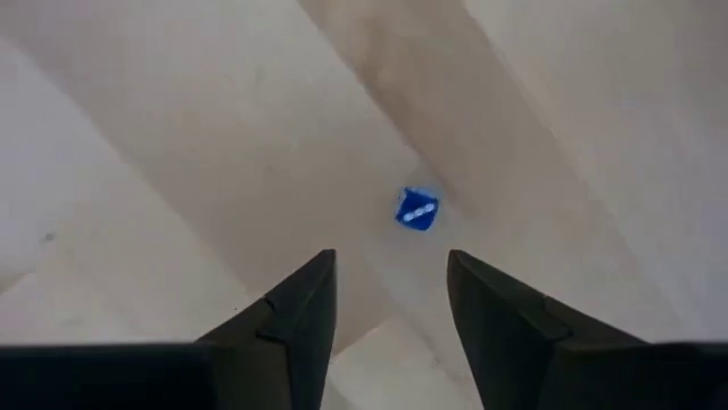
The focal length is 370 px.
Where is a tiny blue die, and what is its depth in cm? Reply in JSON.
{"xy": [416, 210], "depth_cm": 14.8}
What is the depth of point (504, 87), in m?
0.143
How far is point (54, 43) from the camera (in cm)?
13.9
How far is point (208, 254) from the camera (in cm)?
15.7
